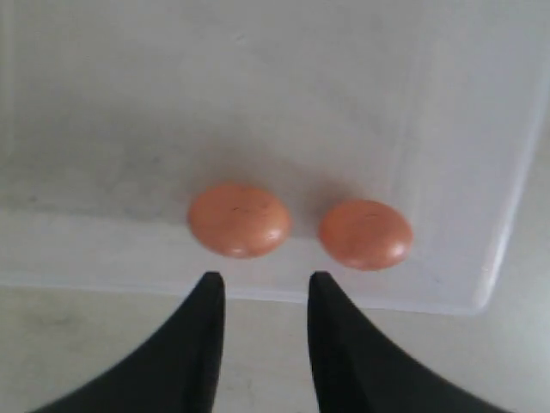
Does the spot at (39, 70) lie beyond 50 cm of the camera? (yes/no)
No.
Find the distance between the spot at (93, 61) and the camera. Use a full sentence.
Relative to the camera, the spot at (93, 61) sits at a depth of 23.2 cm.
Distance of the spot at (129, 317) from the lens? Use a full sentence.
The camera is separated from the spot at (129, 317) by 26.8 cm.
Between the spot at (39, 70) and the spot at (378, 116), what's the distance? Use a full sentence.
The real-world distance between the spot at (39, 70) and the spot at (378, 116) is approximately 20.3 cm.
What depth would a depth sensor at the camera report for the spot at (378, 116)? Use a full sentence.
The estimated depth of the spot at (378, 116) from the camera is 28.3 cm.
